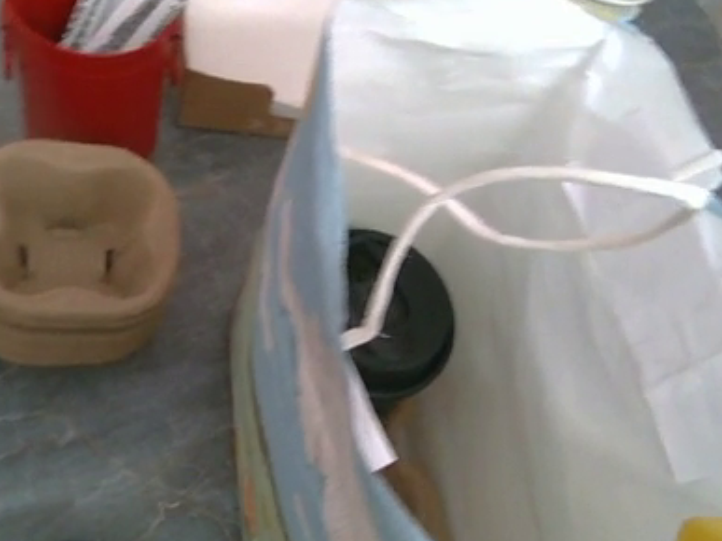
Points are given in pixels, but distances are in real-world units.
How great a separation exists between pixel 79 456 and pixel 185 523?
7.0 cm

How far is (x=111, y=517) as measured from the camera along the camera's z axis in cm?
38.5

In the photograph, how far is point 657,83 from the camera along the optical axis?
0.921 ft

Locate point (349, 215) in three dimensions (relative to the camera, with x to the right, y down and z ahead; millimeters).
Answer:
(-6, -28, 373)

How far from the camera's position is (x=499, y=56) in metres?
0.30

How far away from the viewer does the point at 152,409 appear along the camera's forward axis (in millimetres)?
422

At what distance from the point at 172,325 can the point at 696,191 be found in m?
0.31

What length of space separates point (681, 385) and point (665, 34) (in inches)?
24.98

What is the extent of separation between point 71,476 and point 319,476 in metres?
0.23

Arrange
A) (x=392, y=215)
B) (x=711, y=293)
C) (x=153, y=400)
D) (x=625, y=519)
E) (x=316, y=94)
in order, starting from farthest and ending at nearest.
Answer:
(x=153, y=400) > (x=392, y=215) > (x=625, y=519) > (x=711, y=293) > (x=316, y=94)

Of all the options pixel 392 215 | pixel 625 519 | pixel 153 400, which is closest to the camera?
pixel 625 519

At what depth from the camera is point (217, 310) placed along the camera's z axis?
18.38 inches

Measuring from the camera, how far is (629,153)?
28.4 cm

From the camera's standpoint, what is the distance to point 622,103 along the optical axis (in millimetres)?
291

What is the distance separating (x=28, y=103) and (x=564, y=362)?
0.35m

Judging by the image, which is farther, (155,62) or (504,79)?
(155,62)

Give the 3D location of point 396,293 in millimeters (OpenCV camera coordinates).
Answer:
(17, 11, 363)

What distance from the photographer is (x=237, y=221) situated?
506 millimetres

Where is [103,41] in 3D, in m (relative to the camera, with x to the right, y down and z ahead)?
(-0.154, -0.137, 0.428)

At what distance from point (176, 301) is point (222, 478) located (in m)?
0.12

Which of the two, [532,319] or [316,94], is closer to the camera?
[316,94]

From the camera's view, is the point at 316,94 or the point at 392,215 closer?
the point at 316,94

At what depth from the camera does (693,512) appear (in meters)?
0.25
